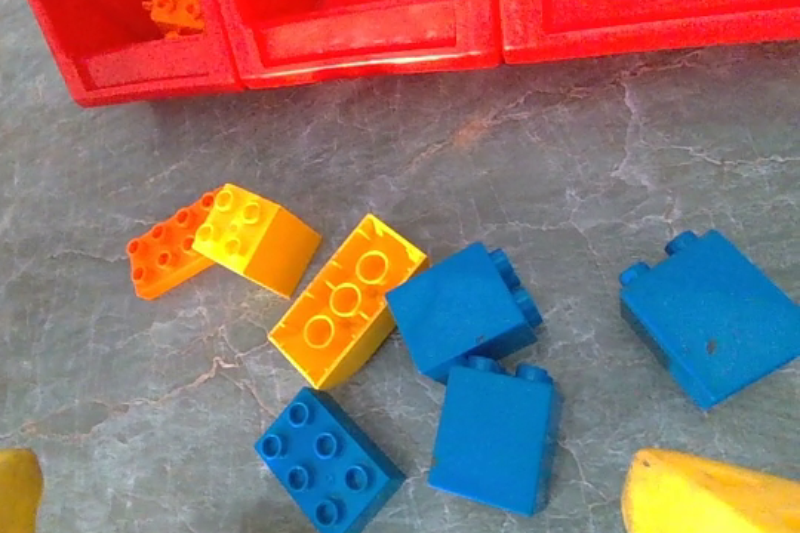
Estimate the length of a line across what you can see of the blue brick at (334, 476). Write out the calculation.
Actual span ≈ 4.9 cm
Edges: (278, 418), (373, 516)
Apparent span = sqrt((373 - 278)^2 + (516 - 418)^2) = 136 px
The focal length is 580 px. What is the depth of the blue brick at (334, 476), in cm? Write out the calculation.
Depth = focal length * actual span / apparent span = 580 * 4.9 / 136 = 20.9 cm
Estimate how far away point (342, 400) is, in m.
0.233
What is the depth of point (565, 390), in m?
0.198
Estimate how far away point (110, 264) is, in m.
0.319
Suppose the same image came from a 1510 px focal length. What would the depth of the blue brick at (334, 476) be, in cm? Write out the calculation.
Depth = focal length * actual span / apparent span = 1510 * 4.9 / 136 = 54.4 cm
